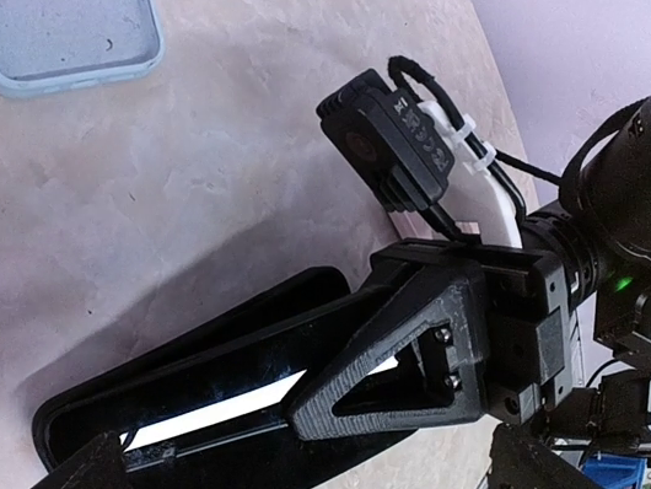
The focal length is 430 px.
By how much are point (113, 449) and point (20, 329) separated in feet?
0.224

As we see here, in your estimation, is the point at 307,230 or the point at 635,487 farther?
the point at 635,487

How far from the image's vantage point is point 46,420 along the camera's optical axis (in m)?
0.117

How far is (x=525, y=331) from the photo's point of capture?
14.2 centimetres

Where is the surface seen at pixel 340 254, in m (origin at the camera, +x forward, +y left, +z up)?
(0.238, -0.008, -0.006)

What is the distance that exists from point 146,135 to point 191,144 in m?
0.021

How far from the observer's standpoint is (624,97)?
0.450 m

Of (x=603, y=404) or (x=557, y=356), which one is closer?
(x=557, y=356)

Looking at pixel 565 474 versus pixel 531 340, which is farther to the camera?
pixel 531 340

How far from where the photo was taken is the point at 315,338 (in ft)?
0.502

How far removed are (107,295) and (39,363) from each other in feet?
0.120

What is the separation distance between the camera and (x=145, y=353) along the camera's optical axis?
155mm

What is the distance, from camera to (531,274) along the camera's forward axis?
0.463 feet

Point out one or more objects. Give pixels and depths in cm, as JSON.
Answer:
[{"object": "empty blue case", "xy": [68, 10], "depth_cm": 14.0}]

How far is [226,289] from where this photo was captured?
0.606ft

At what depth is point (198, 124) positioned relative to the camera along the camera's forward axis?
184 mm

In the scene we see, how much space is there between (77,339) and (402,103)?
0.144 metres

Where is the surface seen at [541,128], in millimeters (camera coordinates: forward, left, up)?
(541, -302, 160)
